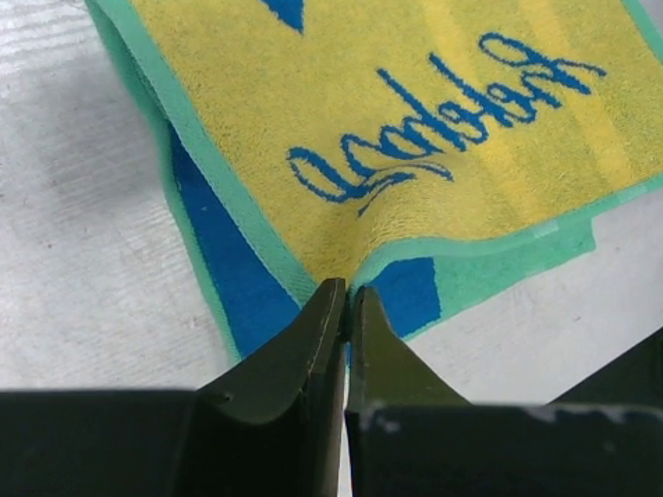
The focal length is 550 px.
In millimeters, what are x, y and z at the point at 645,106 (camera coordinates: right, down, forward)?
(151, -68, 249)

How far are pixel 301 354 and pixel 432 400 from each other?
27mm

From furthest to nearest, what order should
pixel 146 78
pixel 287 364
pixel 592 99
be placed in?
1. pixel 592 99
2. pixel 146 78
3. pixel 287 364

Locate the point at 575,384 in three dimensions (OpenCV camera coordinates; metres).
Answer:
(0.186, 0.104, 0.405)

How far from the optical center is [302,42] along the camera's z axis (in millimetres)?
225

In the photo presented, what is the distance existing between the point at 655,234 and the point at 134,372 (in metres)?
0.366

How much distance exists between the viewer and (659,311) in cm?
42.4

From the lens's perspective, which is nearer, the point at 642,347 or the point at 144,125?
the point at 144,125

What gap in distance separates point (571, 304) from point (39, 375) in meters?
0.324

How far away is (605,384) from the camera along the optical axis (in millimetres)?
421

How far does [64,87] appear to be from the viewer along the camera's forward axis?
21.8 centimetres

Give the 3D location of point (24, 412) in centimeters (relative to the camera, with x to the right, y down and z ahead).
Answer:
(-1.8, 1.0, 3.4)

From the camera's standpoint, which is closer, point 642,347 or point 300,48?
point 300,48

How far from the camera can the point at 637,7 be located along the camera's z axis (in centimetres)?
26.4

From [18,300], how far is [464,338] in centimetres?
24.2

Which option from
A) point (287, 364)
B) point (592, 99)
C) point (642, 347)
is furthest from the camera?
point (642, 347)

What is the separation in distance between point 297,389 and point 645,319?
426mm

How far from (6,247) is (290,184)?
4.67 inches

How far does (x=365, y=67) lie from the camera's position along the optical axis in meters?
0.235

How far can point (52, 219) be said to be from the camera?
23.0cm

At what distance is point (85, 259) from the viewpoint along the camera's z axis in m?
0.240

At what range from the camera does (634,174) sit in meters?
0.245

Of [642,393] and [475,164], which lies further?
[642,393]
